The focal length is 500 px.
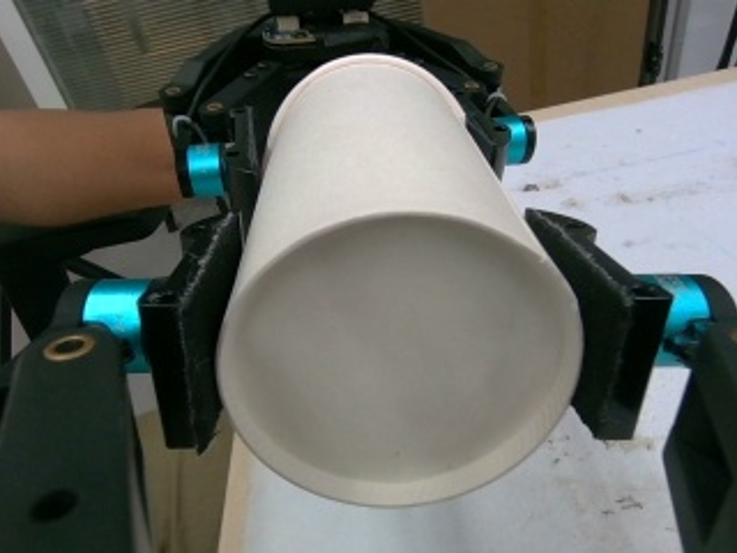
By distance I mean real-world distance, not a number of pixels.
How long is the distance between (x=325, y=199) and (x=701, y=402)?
0.059 m

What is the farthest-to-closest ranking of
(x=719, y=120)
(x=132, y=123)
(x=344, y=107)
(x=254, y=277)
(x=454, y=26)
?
(x=454, y=26) → (x=719, y=120) → (x=132, y=123) → (x=344, y=107) → (x=254, y=277)

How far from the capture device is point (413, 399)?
0.077 m

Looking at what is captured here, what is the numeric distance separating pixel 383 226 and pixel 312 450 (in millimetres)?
40

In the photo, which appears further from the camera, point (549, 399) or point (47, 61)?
point (47, 61)

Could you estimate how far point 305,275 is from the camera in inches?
2.62

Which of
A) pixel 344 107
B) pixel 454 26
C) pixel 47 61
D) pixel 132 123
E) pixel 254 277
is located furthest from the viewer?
pixel 47 61

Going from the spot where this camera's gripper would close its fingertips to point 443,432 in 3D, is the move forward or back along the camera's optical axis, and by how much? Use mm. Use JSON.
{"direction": "back", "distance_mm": 33}

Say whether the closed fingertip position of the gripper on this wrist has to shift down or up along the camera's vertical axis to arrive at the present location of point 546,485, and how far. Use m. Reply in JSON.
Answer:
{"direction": "down", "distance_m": 0.083}

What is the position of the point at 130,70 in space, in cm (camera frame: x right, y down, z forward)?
(-94.0, -81.4, 191.5)

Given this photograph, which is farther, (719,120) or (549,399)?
(719,120)

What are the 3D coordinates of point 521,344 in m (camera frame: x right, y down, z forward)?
(0.022, 0.010, 0.074)

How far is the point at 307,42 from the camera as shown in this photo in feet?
0.613

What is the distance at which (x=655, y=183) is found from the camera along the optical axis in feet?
1.319

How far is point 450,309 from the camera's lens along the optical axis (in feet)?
0.232

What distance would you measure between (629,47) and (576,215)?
1710mm

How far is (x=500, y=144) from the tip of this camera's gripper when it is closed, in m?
0.061

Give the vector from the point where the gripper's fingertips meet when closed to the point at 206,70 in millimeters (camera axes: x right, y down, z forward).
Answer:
(-60, -79, 59)

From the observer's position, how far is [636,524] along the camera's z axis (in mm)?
198

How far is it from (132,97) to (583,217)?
81.67 inches

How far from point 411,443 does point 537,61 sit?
1.919 m

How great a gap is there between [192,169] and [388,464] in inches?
4.03

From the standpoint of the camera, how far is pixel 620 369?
0.077 m

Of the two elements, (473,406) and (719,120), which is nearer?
(473,406)

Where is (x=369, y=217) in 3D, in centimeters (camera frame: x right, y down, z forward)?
(0.0, -0.7, 6.3)

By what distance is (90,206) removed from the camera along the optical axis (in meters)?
0.362

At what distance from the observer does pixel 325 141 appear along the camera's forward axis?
89 mm
